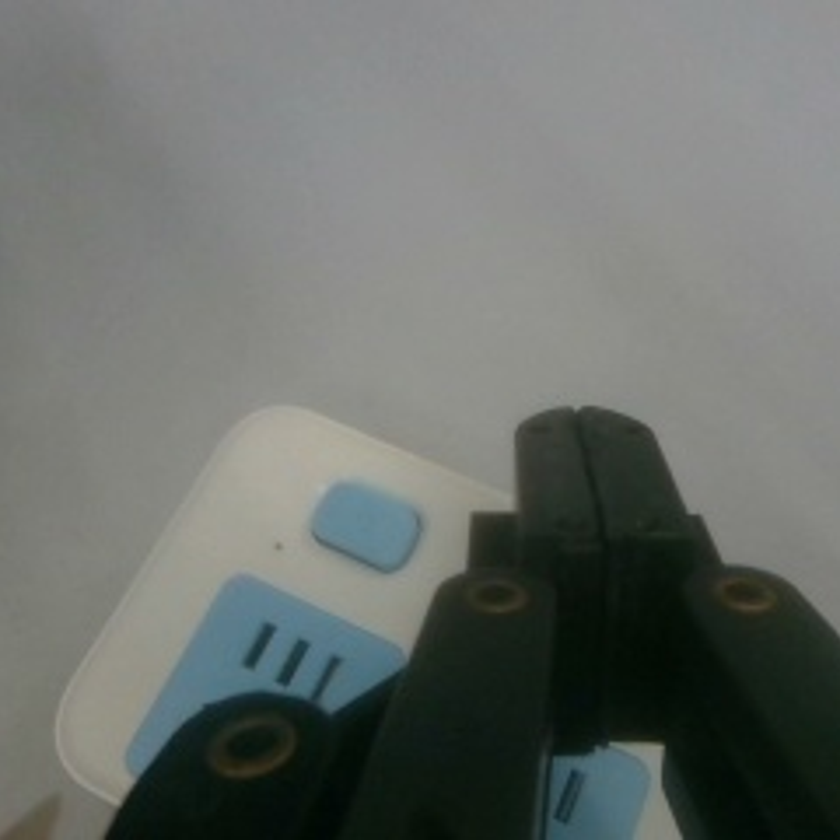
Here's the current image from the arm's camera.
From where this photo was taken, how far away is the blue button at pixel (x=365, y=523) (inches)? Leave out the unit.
5.2

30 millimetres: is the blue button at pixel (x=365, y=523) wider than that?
No

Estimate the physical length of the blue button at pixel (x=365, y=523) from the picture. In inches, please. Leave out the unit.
0.7

